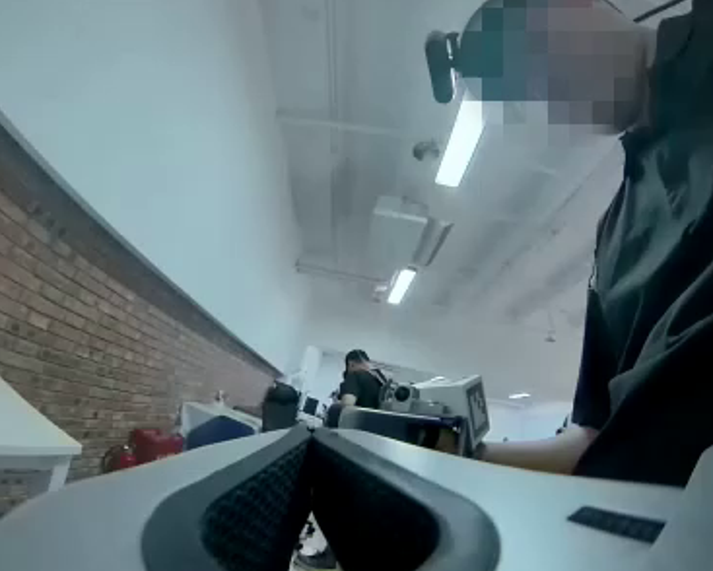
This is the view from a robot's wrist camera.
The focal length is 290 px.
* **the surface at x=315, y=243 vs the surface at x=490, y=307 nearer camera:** the surface at x=315, y=243
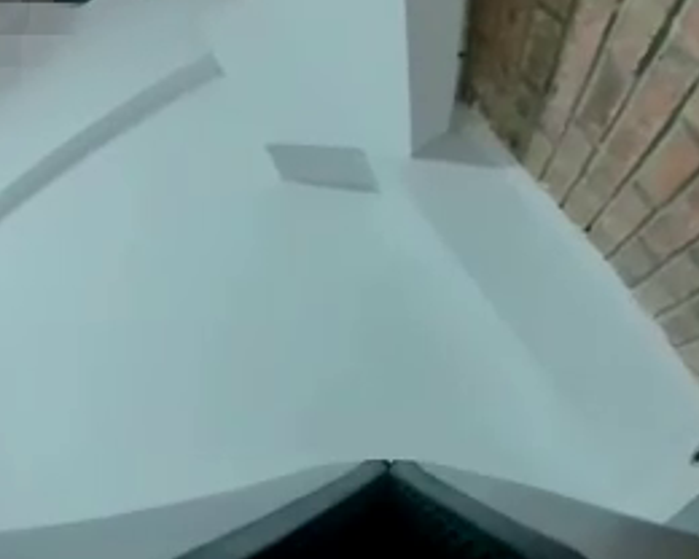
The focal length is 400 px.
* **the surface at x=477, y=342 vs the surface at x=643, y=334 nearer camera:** the surface at x=643, y=334
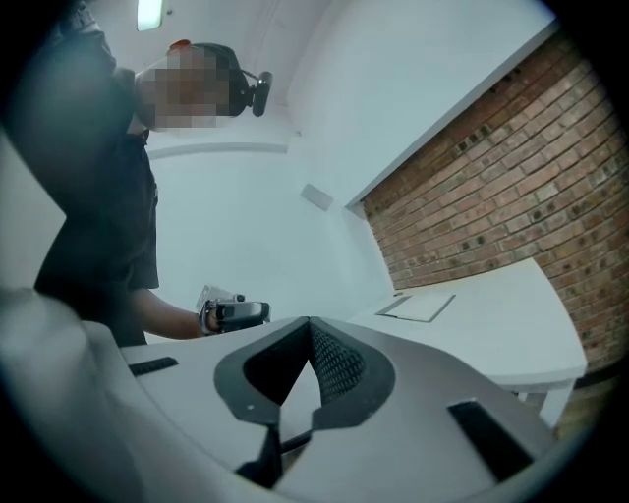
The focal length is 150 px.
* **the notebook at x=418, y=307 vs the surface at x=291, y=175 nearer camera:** the notebook at x=418, y=307
